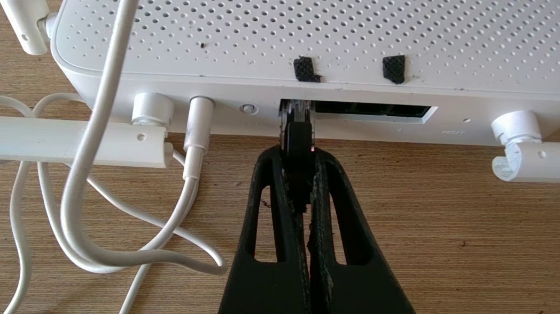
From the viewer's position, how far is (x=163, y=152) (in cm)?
11.1

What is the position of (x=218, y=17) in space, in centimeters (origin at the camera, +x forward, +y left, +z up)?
(12.4, 2.2, 4.9)

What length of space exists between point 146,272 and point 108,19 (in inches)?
3.90

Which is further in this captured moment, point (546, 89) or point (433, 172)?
point (433, 172)

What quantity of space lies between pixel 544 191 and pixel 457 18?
9.1cm

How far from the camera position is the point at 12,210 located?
14.5 centimetres

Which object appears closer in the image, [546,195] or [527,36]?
[527,36]

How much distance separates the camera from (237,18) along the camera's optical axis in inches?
4.94

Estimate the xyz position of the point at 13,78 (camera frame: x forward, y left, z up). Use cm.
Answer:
(16.9, 13.3, 3.9)

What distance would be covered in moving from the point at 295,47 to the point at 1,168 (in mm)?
146

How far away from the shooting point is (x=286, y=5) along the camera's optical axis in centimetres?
12.8

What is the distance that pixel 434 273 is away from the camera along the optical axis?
0.491 ft

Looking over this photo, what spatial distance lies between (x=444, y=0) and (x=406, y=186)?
0.254ft

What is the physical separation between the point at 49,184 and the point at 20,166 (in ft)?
0.059

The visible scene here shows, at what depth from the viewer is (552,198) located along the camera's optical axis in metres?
0.159

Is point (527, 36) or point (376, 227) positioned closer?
point (527, 36)

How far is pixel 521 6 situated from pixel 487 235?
0.093 meters

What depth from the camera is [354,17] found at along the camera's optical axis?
0.417ft

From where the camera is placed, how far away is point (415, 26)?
12.8 cm

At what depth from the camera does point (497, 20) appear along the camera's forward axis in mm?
131

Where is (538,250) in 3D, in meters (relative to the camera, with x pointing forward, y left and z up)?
(0.152, -0.111, -0.040)
